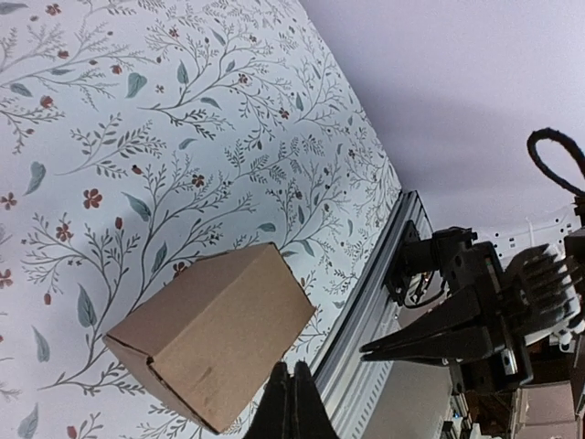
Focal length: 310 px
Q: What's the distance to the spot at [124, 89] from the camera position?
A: 24.7 centimetres
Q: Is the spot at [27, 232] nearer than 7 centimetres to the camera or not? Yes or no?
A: no
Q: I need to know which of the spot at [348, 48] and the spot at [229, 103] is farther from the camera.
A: the spot at [348, 48]
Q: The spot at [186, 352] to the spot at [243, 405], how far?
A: 4.8 centimetres
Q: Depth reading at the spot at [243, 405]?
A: 15.2 centimetres
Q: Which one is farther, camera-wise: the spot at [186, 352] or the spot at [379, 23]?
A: the spot at [379, 23]
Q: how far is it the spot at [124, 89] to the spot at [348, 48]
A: 49.8 centimetres
